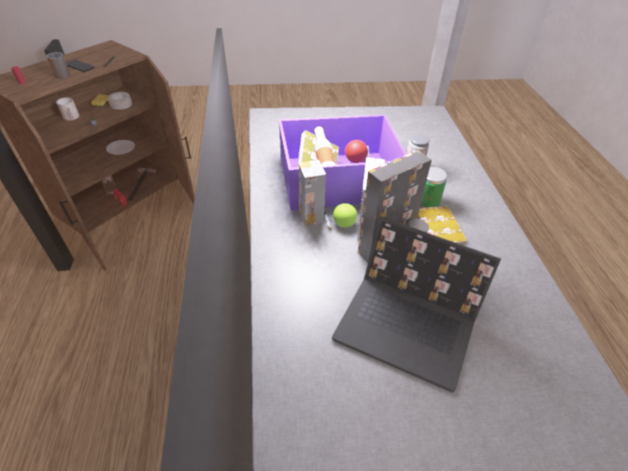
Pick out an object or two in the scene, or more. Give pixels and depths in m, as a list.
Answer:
- jar (434, 188): 1.426 m
- box (311, 192): 1.329 m
- book (442, 223): 1.423 m

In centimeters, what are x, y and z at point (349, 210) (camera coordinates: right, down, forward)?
(11.8, -7.9, 137.5)

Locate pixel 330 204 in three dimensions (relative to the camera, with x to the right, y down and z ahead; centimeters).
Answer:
(6.0, -10.8, 148.3)

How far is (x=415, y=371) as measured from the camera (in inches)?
41.13

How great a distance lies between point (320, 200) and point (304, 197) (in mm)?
51

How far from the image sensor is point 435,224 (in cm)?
142.0

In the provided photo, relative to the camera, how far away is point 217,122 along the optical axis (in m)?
1.349

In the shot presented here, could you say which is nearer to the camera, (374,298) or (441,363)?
(441,363)

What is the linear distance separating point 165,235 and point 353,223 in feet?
5.278

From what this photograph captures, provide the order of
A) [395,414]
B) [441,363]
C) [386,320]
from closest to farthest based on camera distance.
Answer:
[395,414]
[441,363]
[386,320]

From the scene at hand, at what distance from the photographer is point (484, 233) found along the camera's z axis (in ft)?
4.625

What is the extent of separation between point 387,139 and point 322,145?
0.886 feet

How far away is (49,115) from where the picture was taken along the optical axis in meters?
2.498

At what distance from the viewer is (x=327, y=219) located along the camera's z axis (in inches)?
56.28

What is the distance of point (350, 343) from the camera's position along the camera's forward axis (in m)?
1.101

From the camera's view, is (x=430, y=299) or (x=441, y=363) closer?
(x=441, y=363)

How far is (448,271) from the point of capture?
112.6cm

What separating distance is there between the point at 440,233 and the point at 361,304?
0.404m
